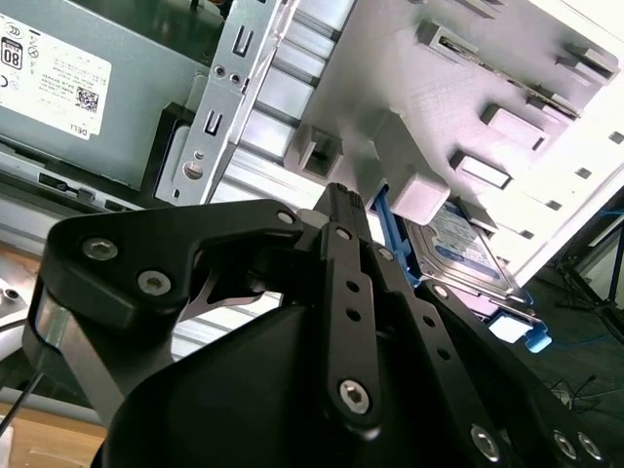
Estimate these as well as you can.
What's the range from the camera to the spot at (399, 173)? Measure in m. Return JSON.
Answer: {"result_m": 0.241}
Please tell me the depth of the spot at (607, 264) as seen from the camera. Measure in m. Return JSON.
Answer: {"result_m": 1.257}
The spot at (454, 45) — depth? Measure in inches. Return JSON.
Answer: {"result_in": 11.3}
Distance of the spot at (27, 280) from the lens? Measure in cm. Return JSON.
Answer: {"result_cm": 42.9}
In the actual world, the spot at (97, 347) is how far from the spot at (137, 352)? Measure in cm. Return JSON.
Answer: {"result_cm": 0.7}
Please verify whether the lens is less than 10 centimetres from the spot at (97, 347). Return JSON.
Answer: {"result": true}
